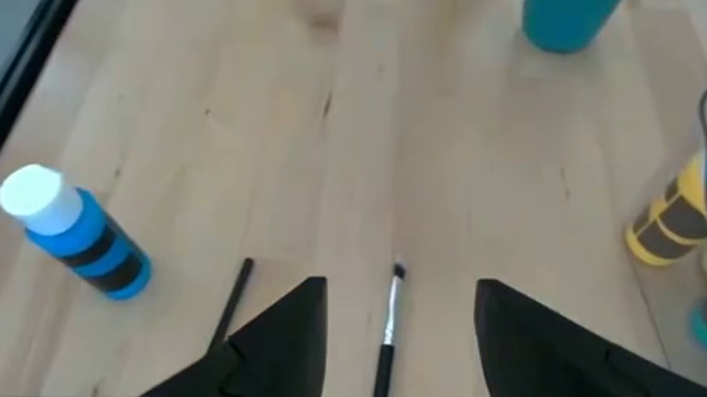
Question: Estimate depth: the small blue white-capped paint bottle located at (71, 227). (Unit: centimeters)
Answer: 23.5 cm or so.

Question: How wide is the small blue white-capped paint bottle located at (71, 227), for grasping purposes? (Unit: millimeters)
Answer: About 33 mm.

